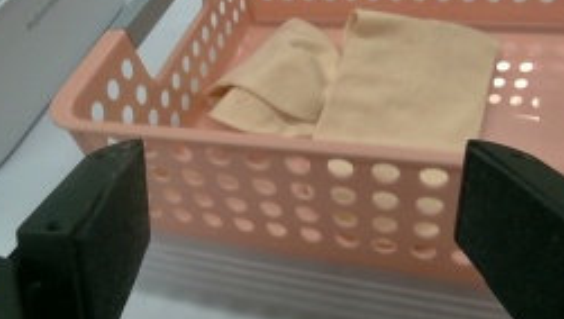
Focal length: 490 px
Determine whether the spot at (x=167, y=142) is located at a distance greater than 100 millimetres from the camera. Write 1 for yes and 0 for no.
1
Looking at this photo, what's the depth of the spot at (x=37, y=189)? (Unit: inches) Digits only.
10.9
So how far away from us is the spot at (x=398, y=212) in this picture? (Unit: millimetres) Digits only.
176
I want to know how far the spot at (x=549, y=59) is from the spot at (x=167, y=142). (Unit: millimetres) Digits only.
235
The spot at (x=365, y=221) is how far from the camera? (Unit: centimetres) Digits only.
18.6
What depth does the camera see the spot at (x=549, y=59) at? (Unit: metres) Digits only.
0.289
